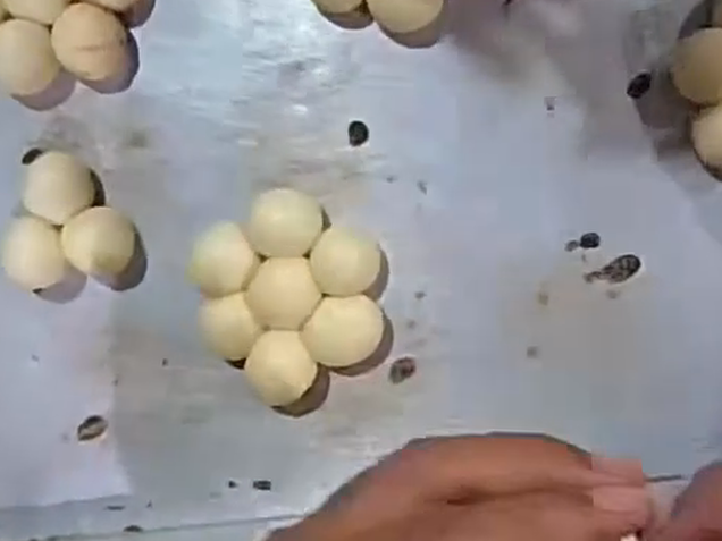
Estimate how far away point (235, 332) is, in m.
0.46
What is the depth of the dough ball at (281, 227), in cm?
46.1
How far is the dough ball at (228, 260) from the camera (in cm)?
46.7
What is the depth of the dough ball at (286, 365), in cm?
46.4
